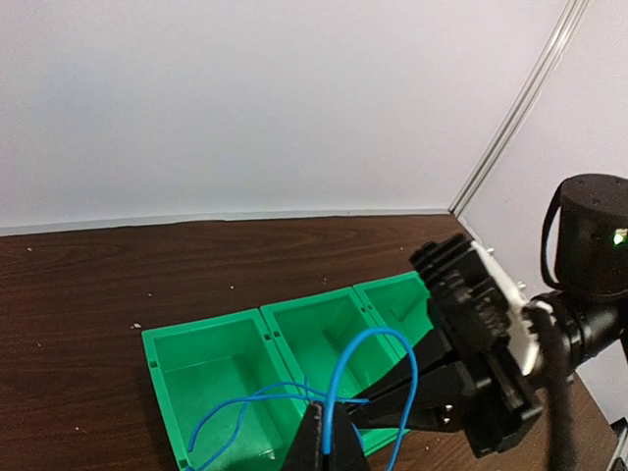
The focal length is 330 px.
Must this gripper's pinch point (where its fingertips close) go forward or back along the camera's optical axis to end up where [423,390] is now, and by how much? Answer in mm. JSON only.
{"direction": "forward", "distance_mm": 68}

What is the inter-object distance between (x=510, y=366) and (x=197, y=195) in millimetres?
484

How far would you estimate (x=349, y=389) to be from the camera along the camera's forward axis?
14.68 inches

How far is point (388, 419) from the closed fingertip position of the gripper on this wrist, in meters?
0.094

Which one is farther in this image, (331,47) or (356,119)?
(356,119)

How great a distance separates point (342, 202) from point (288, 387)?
445mm

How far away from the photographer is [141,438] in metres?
0.255

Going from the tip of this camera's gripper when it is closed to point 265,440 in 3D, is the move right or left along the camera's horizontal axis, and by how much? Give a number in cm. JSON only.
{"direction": "left", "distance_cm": 6.0}

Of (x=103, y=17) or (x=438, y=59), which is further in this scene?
(x=438, y=59)

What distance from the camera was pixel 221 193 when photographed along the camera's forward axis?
1.706 feet

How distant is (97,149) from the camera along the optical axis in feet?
1.199

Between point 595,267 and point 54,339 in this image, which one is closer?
point 595,267

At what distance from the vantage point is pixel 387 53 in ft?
1.484

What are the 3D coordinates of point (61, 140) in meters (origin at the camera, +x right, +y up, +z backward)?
(-0.346, 0.138, -0.328)

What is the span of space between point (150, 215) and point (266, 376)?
0.329 m

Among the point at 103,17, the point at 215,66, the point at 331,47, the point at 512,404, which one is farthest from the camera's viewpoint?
the point at 331,47

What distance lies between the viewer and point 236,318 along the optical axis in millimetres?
310

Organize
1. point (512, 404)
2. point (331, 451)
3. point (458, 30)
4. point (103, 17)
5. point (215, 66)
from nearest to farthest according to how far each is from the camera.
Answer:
point (331, 451) → point (512, 404) → point (103, 17) → point (215, 66) → point (458, 30)

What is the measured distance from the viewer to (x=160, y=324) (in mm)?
354

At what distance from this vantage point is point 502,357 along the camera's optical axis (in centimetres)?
15.3

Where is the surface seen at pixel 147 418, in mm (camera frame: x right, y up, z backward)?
(-177, -176, -271)

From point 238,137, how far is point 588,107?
0.720 meters

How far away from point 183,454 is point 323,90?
0.483 metres

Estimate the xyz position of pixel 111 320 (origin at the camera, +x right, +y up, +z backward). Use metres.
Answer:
(-0.251, -0.089, -0.331)

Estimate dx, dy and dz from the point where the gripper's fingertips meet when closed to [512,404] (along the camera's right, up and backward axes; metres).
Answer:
(0.097, -0.030, -0.045)

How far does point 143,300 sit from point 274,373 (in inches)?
7.87

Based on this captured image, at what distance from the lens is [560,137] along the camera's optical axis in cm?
59.0
